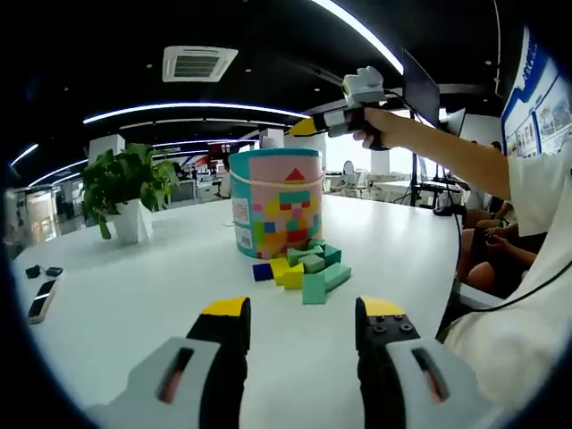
Check whether the distance from the camera to the spot at (374, 203) is below 2 metres. Write 1 for yes and 0 for no.
1

The spot at (347, 63) or the spot at (412, 247): which one is farther away from the camera?
The spot at (347, 63)

The spot at (382, 207) — depth? (in metres)
0.78 metres

Of the spot at (267, 133) and the spot at (391, 158), which has the smaller depth?
The spot at (391, 158)

